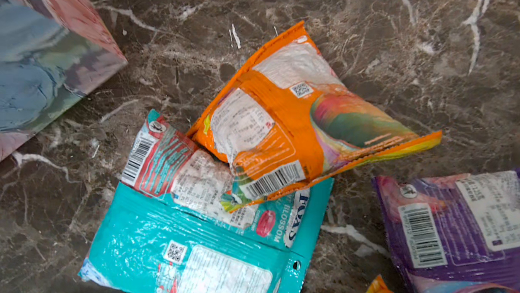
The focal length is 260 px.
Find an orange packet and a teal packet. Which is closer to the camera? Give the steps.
Orange packet: at (291, 129), depth ≈ 14.4 cm
Teal packet: at (204, 259), depth ≈ 17.7 cm
Compare the depths: 14.4 < 17.7
Closer to the camera: orange packet
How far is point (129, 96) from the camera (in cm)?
25.1
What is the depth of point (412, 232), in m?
0.162
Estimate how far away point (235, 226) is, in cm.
17.9
